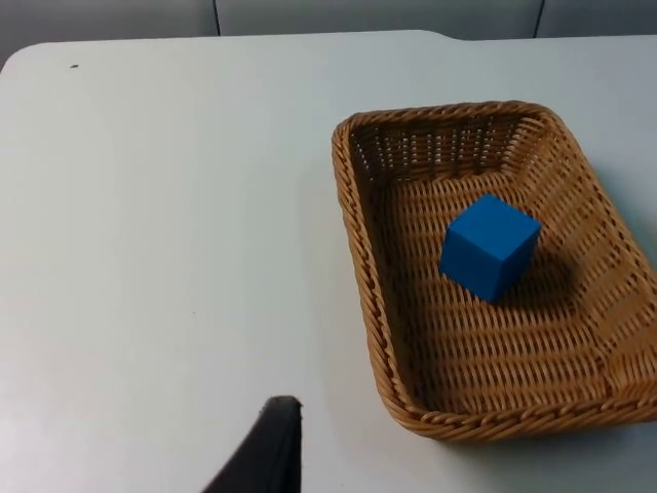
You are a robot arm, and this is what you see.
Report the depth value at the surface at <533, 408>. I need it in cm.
36
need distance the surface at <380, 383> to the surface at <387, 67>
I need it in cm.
44
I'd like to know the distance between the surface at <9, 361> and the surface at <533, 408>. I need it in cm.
36
